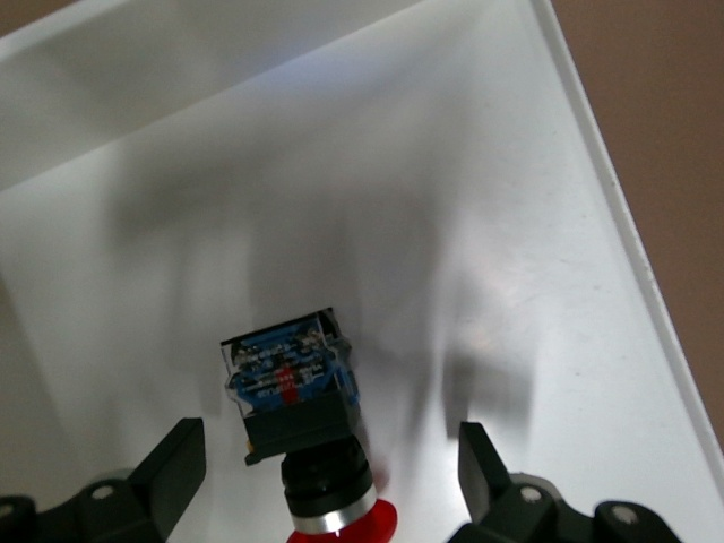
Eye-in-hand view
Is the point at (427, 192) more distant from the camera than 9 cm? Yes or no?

Yes

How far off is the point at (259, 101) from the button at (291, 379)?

10.1 cm

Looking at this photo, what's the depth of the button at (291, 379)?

13.5 cm

